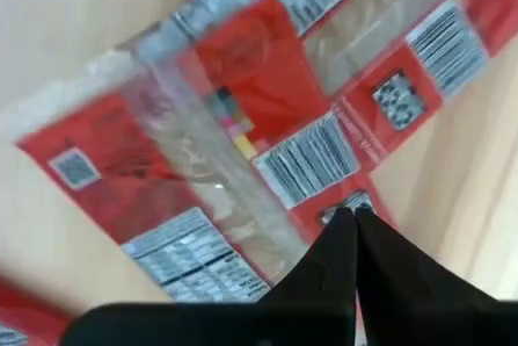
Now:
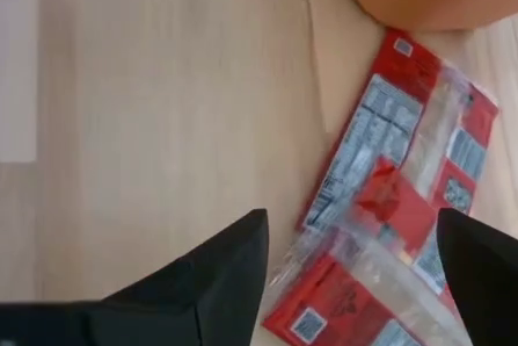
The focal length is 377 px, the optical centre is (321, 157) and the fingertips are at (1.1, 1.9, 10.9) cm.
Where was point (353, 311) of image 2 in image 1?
[141, 177]
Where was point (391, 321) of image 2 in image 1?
[195, 208]
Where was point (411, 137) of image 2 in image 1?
out of view
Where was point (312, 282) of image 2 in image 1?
[84, 121]
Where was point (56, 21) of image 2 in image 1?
out of view
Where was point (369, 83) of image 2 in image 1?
out of view
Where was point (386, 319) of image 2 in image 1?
[188, 204]
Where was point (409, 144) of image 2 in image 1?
out of view
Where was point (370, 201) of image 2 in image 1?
[213, 48]
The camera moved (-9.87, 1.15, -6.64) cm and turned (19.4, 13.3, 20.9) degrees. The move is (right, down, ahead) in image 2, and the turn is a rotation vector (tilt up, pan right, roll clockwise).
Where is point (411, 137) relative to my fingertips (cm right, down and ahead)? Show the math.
Match in image 1: out of view, so can't triangulate
Depth by eye ≈ 23.5 cm
Right of the camera = (x - centre x) * depth / focal length = (411 - 321) * 23.5 / 377 = 5.6 cm
Down from the camera = (y - centre y) * depth / focal length = (137 - 157) * 23.5 / 377 = -1.2 cm
From the fingertips = (right, down, depth) - fingertips = (5.6, -1.2, 23.5) - (1.1, 1.9, 10.9) = (4.5, -3.1, 12.6) cm
Would closing now pinch that exact spot? no
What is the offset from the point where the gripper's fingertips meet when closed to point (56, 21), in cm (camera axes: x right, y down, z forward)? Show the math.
Match in image 1: out of view, so can't triangulate
Depth by eye ≈ 16.7 cm
Right of the camera ≈ -11.9 cm
Down from the camera ≈ -6.1 cm
From the fingertips = (right, down, depth) - fingertips = (-11.9, -6.1, 16.7) - (1.1, 1.9, 10.9) = (-13.0, -8.0, 5.8) cm
Would closing now pinch that exact spot? no
